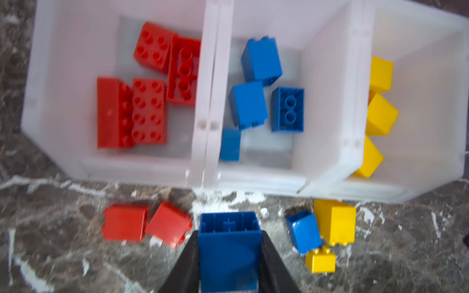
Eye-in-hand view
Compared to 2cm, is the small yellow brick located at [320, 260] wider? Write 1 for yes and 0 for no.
1

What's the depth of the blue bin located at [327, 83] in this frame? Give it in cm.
approx. 16cm

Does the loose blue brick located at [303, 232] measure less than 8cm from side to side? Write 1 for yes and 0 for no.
1

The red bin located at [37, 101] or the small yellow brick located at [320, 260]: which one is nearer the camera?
the red bin

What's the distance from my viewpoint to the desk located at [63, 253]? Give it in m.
approx. 0.18m

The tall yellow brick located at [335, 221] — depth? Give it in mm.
approx. 189mm

